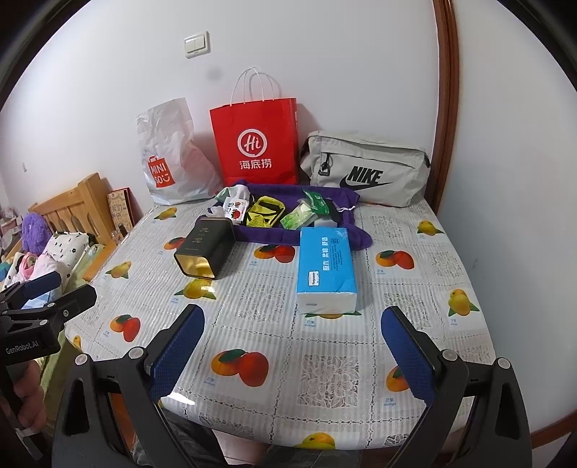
Give me the depth of pixel [439, 127]. Tell me briefly. The camera is 0.545 metres from pixel [439, 127].
How far from the camera would you say pixel [316, 368] is? Tell me briefly. Pixel [316, 368] sits about 0.267 metres away.
Give the depth of pixel [471, 304] relative to the camera. Tell me briefly. Roughly 0.305 metres.
Looking at this photo, is pixel [133, 130] farther from the camera than pixel [334, 261]? yes
Which one is closer up, pixel [377, 260] or pixel [195, 337]? Tell me briefly. Going with pixel [195, 337].
If you stretched a string from pixel [439, 127] straight to pixel [471, 304], how long would it be? Tell me briefly. I get 0.579 metres.
